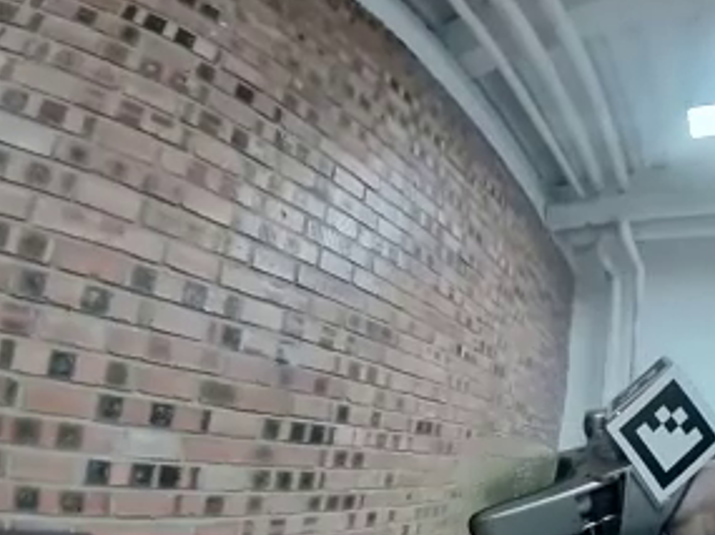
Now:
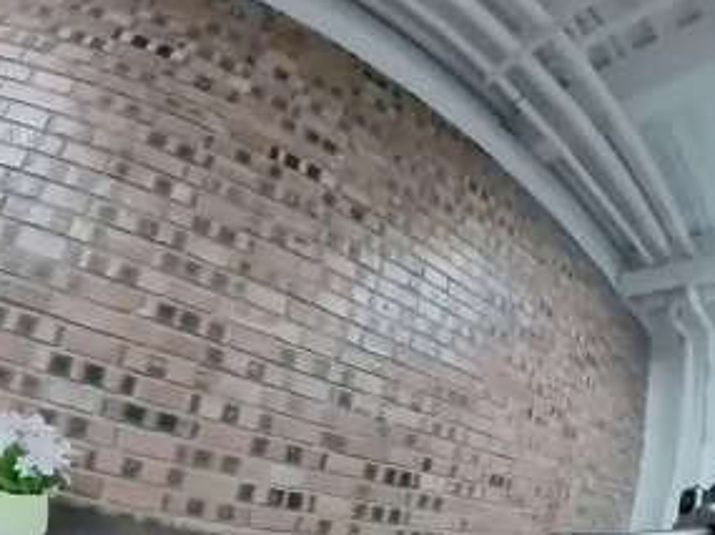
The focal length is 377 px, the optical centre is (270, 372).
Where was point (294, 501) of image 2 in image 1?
[169, 476]
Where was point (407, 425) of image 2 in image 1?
[316, 367]
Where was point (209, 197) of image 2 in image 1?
[31, 65]
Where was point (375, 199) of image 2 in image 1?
[269, 79]
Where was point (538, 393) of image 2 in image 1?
[467, 326]
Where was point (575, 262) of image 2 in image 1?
[505, 187]
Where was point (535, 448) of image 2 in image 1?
[465, 388]
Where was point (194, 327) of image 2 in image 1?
[0, 243]
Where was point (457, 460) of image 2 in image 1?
[379, 407]
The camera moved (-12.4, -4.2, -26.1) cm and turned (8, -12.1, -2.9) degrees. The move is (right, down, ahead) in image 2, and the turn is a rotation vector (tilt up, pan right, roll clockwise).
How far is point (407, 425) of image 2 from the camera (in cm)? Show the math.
Same point in image 1: (316, 367)
Lens distortion: small
Corrected for the turn = (316, 367) rotated by (-8, 12.1, 2.9) degrees = (400, 426)
Parallax in x = 400 - 407 = -7 px, too small to triangulate
Depth by eye ≈ 113.3 cm
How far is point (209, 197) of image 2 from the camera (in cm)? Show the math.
Same point in image 1: (31, 65)
Lens distortion: too large to triangulate
Depth by eye ≈ 90.6 cm
